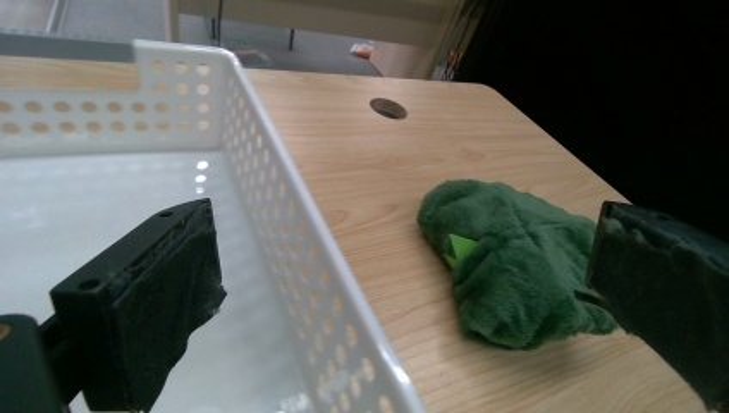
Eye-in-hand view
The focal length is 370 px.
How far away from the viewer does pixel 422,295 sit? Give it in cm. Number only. 26.9
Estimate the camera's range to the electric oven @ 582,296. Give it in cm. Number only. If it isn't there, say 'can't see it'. can't see it
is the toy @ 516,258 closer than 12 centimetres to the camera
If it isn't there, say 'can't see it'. no
